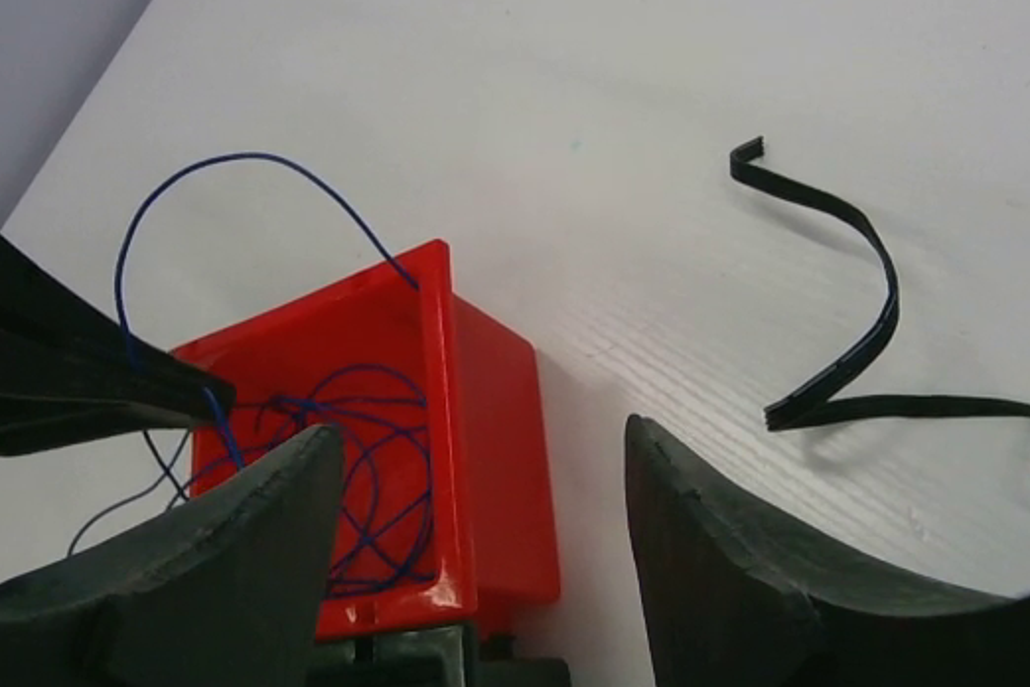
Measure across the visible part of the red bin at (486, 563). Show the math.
Actual span ≈ 13.4 cm
Opposite edges: (323, 288), (496, 632)
Span in pixels = √((496 - 323)² + (632 - 288)²) = 385 px
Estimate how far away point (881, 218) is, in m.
0.26
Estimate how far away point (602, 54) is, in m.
0.35
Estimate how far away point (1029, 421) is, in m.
0.22
